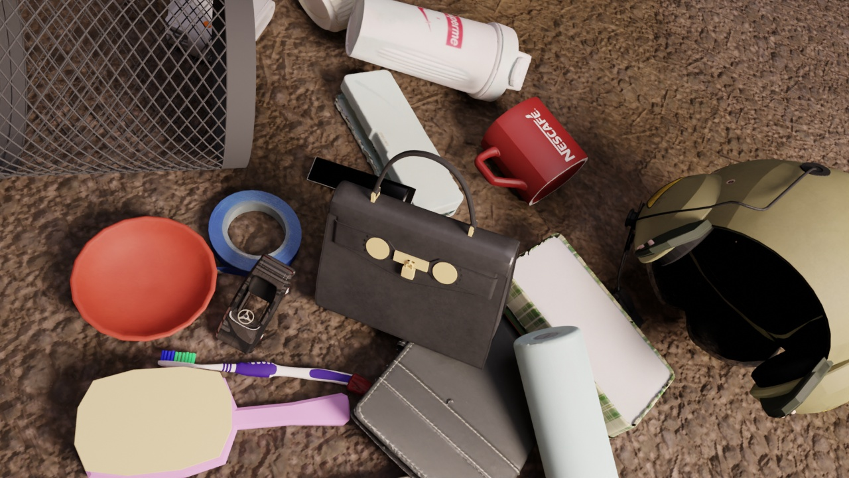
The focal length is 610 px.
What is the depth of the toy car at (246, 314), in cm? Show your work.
Edges: (279, 261), (232, 346)
Physical size: about 9.1 cm
Size in the image = sqrt((279 - 232)^2 + (346 - 261)^2) = 97 px
Depth = focal length * physical size / size in the image = 610 * 9.1 / 97 = 57.2 cm
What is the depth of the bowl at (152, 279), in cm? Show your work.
Edges: (70, 278), (216, 278)
Physical size: about 13.6 cm
Size in the image = 216 - 70 = 146 px
Depth = focal length * physical size / size in the image = 610 * 13.6 / 146 = 56.8 cm
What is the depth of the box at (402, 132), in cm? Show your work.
Edges: (362, 72), (449, 217)
Physical size: about 19.6 cm
Size in the image = sqrt((449 - 362)^2 + (217 - 72)^2) = 169 px
Depth = focal length * physical size / size in the image = 610 * 19.6 / 169 = 70.7 cm
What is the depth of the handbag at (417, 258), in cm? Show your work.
Edges: (328, 212), (511, 282)
Physical size: about 17.4 cm
Size in the image = sqrt((511 - 328)^2 + (282 - 212)^2) = 196 px
Depth = focal length * physical size / size in the image = 610 * 17.4 / 196 = 54.2 cm
